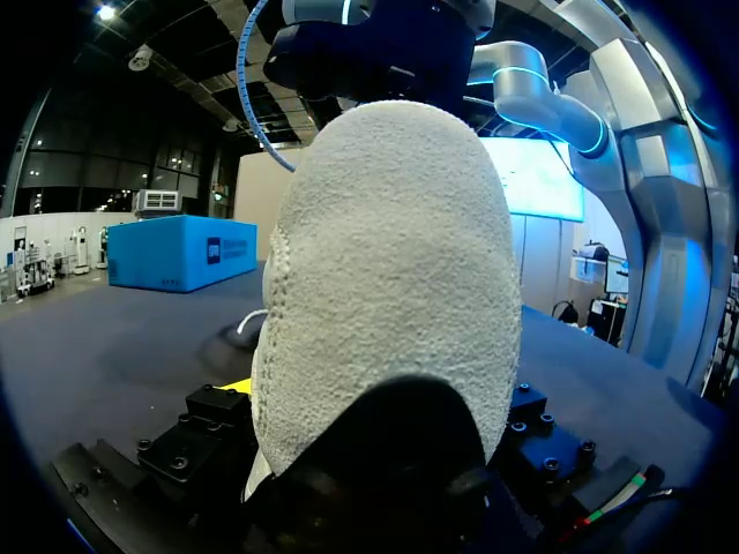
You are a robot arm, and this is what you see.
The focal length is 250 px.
Q1. which is deeper the point at [553, 244] or the point at [225, 172]
Answer in a sentence.
A1. In this photo, of the point at [553, 244] and the point at [225, 172], the more distant one is the point at [225, 172].

Q2. What depth would a depth sensor at the camera report for the point at [232, 94] in m? Answer in a sentence.
A2. By my estimate, the point at [232, 94] is 3.5 metres from the camera.

Q3. How far is the point at [210, 315] to the point at [244, 194] in m? Answer in a sentence.
A3. As the crow flies, the point at [210, 315] to the point at [244, 194] is 2.6 metres.

Q4. So how far away from us is the point at [210, 315] in this picture in m? Answer in a sentence.
A4. From the viewpoint of this photo, the point at [210, 315] is 0.3 metres away.

Q5. Using depth, how far is the point at [232, 94] from the point at [553, 244] in m? Answer in a sentence.
A5. Measured in 3D, the distance from the point at [232, 94] to the point at [553, 244] is 6.4 metres.

